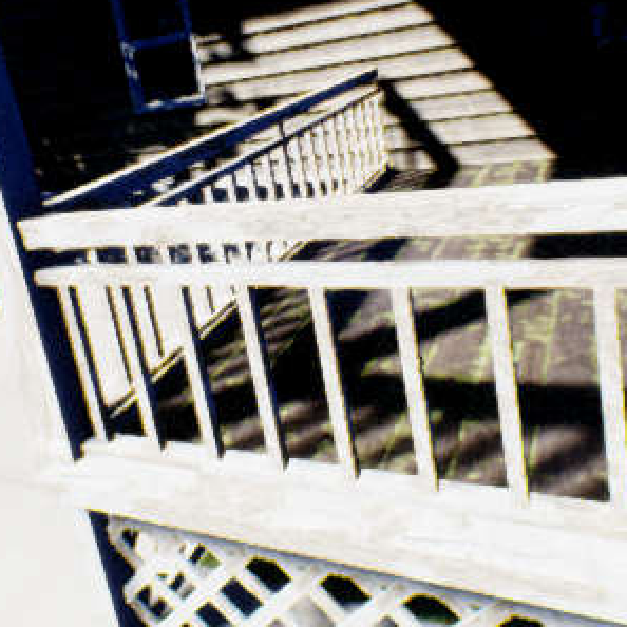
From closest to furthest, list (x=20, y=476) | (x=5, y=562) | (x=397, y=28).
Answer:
(x=5, y=562) → (x=20, y=476) → (x=397, y=28)

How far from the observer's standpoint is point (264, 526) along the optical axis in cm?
236

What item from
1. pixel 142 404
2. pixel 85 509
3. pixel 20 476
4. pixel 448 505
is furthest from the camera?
pixel 20 476

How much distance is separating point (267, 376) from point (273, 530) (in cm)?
48

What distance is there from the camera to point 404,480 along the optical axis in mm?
2358

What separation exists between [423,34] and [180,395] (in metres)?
4.56

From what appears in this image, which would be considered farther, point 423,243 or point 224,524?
point 423,243

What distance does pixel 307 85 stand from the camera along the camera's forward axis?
688cm

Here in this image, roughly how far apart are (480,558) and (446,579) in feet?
0.43

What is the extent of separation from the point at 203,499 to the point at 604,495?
4.26ft

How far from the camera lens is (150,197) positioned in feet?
27.4

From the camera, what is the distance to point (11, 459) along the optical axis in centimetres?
493

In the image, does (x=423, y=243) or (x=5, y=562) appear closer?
(x=5, y=562)

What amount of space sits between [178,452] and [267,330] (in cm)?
130

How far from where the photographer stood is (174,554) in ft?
9.63

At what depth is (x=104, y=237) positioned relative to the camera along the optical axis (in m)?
2.32

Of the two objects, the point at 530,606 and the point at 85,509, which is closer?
the point at 530,606

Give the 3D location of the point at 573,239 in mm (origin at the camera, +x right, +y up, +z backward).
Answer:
(1605, 507, -4419)

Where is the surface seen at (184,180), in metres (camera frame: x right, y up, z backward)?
(-1.58, 1.64, -7.95)

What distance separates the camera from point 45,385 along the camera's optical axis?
8.80 feet

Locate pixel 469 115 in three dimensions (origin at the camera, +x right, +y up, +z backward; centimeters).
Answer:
(149, 195, -645)

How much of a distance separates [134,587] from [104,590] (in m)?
0.13

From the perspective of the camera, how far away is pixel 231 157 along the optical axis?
24.9 ft
